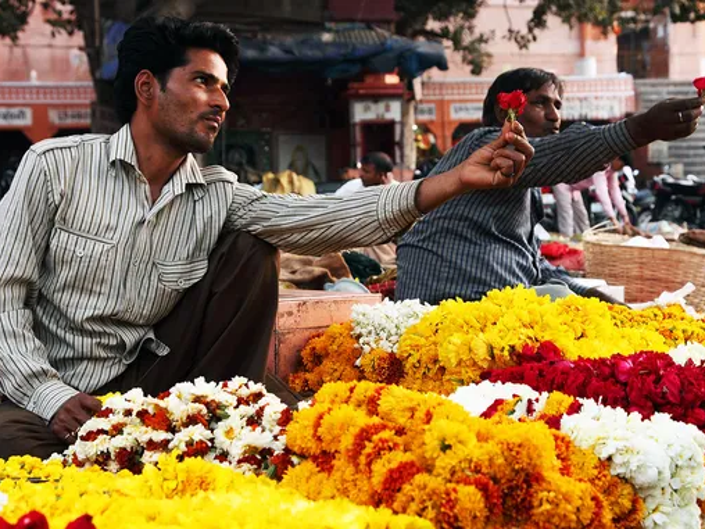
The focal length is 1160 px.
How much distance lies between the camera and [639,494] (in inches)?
100.0

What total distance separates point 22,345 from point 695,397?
6.36 feet

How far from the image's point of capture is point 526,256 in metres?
5.09

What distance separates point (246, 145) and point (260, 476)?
627 inches

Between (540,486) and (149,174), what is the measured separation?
1.92 meters

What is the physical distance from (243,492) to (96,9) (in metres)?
13.8

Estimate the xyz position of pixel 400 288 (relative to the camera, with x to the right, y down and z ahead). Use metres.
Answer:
(0.22, 0.11, 5.26)

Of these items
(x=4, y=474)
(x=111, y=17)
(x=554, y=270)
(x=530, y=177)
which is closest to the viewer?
(x=4, y=474)

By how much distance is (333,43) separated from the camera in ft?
48.0

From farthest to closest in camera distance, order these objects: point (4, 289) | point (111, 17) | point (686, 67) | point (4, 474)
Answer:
point (686, 67) → point (111, 17) → point (4, 289) → point (4, 474)

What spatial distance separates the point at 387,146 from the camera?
17.6m

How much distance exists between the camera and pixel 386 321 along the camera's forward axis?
15.3 ft

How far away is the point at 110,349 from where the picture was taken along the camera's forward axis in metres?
3.66

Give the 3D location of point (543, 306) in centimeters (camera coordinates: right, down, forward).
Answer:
(69, 15, 420)

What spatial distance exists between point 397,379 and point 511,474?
2268mm

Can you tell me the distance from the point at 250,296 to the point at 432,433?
155cm

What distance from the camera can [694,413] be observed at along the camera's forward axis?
9.64 feet

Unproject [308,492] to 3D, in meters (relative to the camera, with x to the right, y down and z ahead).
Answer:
(-0.09, 0.49, 2.49)

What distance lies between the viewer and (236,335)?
12.3ft

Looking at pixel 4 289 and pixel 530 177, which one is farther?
pixel 530 177

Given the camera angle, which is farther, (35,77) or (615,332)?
(35,77)

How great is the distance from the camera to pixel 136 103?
3.80m

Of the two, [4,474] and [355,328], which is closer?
[4,474]
